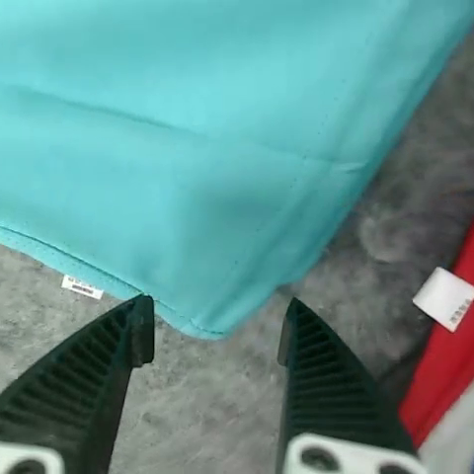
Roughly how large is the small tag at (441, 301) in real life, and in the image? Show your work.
Actual size ≈ 1.5 cm
Endpoints: (432, 317), (457, 276)
Apparent size = √((457 - 432)² + (317 - 276)²) = 48 px
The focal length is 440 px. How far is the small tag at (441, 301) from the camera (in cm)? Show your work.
Depth = focal length · actual size / apparent size = 440 · 1.5 / 48 = 13.8 cm
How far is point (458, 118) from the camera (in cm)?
13.2
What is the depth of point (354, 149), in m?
0.123
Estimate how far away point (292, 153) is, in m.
0.124
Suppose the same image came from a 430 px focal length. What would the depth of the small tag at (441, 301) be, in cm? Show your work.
Depth = focal length · actual size / apparent size = 430 · 1.5 / 48 = 13.4 cm
